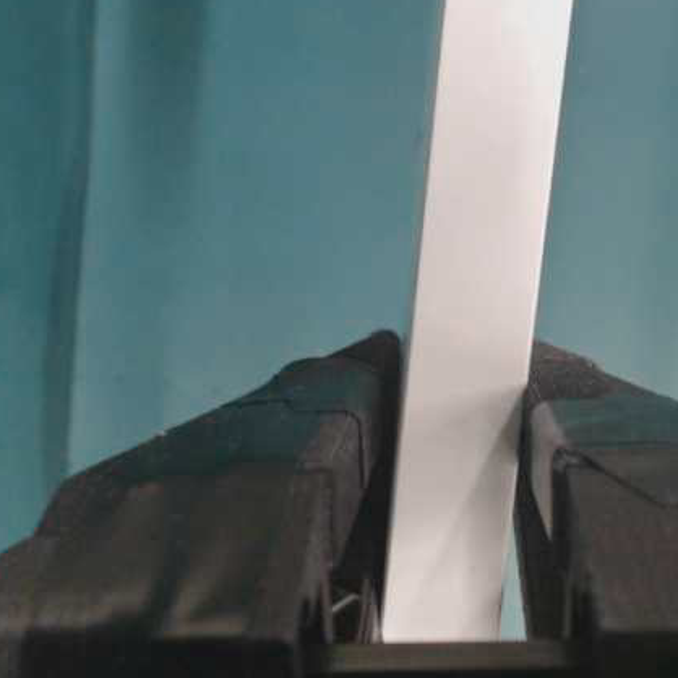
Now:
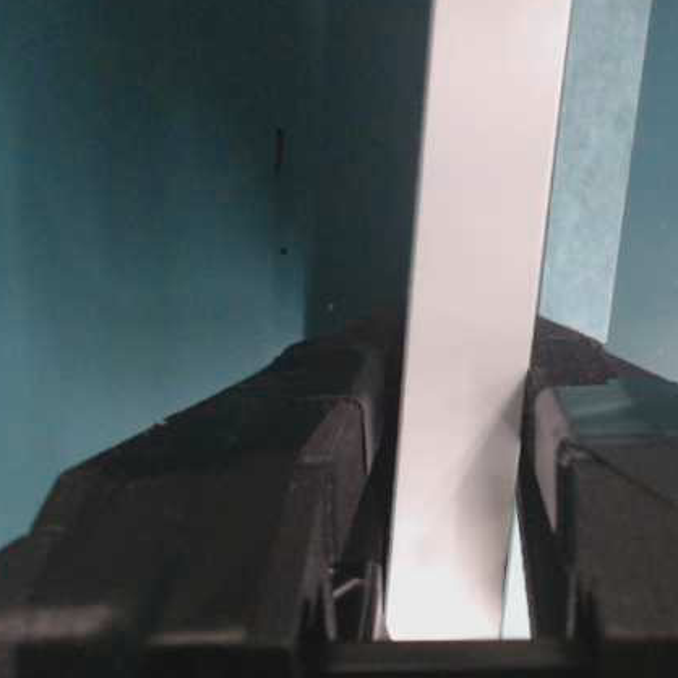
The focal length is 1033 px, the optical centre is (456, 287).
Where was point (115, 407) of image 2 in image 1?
[363, 278]
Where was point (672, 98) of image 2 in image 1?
[562, 176]
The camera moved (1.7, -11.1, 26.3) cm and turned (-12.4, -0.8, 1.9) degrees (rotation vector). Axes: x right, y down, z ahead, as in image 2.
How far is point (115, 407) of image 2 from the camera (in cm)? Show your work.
In image 1: (363, 278)
Lens distortion: small
Without the rotation = (363, 278) rotated by (12.4, 0.8, -1.9) degrees = (371, 54)
Disparity in y = 54 − 407 = -353 px
Pixels from centre = 54 − 287 = -233 px
Depth = (focal length × move down − pixels from centre × move ahead) ÷ disparity = (1033 × (-11.1) − (-233) × 26.3) ÷ (-353) = (-11466.3 − (-6127.9)) ÷ (-353) = -5338.4 ÷ (-353) = 15.1 cm
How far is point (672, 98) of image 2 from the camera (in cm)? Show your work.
In image 1: (562, 176)
Lens distortion: small
Without the rotation = (562, 176) rotated by (12.4, 0.8, -1.9) degrees = (574, -64)
Disparity in y = -64 − 98 = -162 px
Pixels from centre = -64 − 287 = -351 px
Depth = (focal length × move down − pixels from centre × move ahead) ÷ disparity = (1033 × (-11.1) − (-351) × 26.3) ÷ (-162) = (-11466.3 − (-9231.3)) ÷ (-162) = -2235 ÷ (-162) = 13.8 cm
